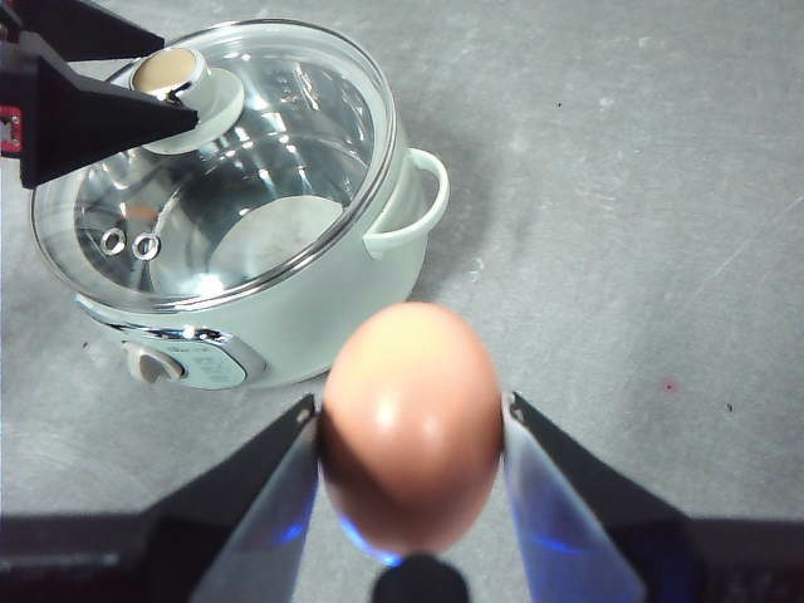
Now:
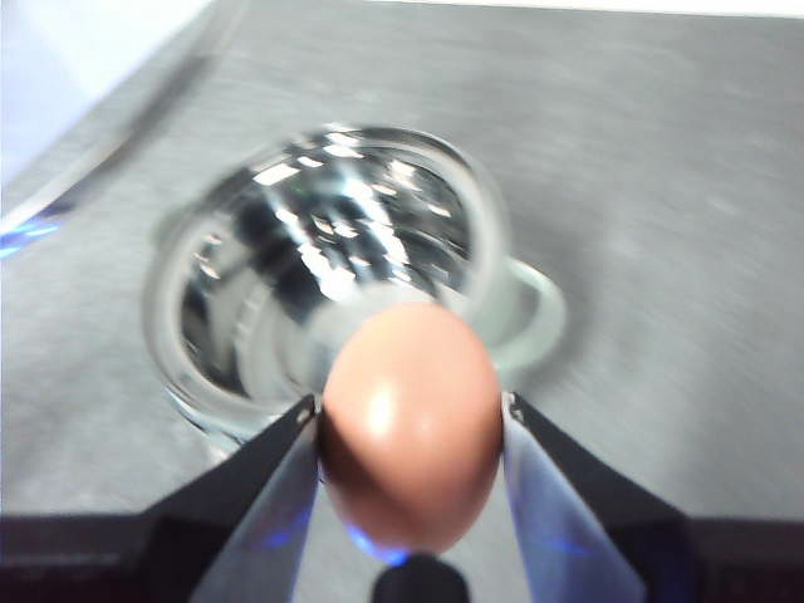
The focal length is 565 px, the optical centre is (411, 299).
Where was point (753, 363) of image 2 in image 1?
[633, 238]
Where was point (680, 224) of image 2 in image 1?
[570, 120]
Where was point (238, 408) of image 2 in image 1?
[145, 301]
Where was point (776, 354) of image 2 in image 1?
[653, 229]
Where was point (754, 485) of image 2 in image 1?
[634, 340]
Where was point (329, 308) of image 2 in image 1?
[237, 220]
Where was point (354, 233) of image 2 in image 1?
[256, 144]
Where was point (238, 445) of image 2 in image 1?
[150, 338]
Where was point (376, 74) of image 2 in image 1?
out of view
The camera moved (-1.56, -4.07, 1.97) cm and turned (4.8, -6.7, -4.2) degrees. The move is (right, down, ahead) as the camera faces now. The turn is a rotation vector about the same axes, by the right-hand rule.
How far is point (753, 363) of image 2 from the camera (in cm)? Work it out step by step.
Match in image 1: (633, 238)
Lens distortion: small
Without the rotation = (633, 238) rotated by (-4.8, 6.7, 4.2) degrees = (714, 303)
Shift in y = 303 - 363 = -60 px
Pixels from centre = 303 - 299 = 4 px
Depth = (focal length * move down - pixels from centre * move ahead) / shift = (565 * (-4.07) - 4 * 1.97) / (-60) = (-2299.55 - 7.88) / (-60) = -2307.43 / (-60) = 38.5 cm
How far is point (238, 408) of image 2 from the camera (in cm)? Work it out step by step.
Match in image 1: (145, 301)
Lens distortion: small
Without the rotation = (145, 301) rotated by (-4.8, 6.7, 4.2) degrees = (220, 331)
Shift in y = 331 - 408 = -77 px
Pixels from centre = 331 - 299 = 32 px
Depth = (focal length * move down - pixels from centre * move ahead) / shift = (565 * (-4.07) - 32 * 1.97) / (-77) = (-2299.55 - 63.04) / (-77) = -2362.59 / (-77) = 30.7 cm
